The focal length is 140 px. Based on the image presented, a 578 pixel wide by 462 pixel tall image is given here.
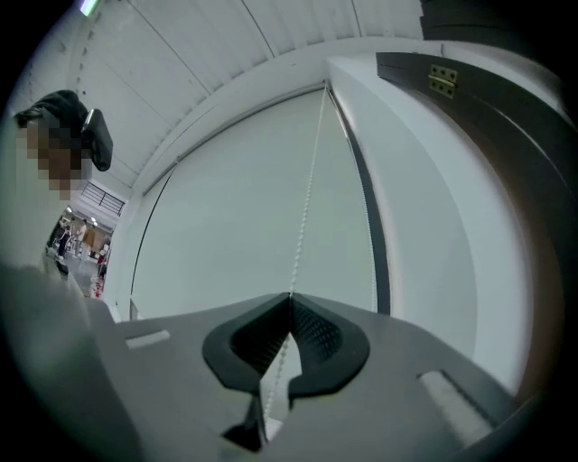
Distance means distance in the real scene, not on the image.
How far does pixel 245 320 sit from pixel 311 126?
0.670 metres

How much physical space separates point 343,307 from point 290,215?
0.317m

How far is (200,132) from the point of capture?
1.019m

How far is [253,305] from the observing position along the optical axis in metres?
0.082

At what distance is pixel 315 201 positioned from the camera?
36.5cm

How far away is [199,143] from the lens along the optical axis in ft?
3.617

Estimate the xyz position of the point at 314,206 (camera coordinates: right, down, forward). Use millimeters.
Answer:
(58, -61, 361)

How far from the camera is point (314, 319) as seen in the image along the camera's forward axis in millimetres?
73

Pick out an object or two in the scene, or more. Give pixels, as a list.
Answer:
- brass hinge (440, 81)
- bead chain (306, 207)

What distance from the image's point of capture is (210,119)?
0.918 metres

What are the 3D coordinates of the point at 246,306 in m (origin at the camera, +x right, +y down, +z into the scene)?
(-0.030, 0.050, 0.079)

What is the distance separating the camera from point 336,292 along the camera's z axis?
0.873ft

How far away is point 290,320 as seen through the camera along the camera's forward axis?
0.098 meters
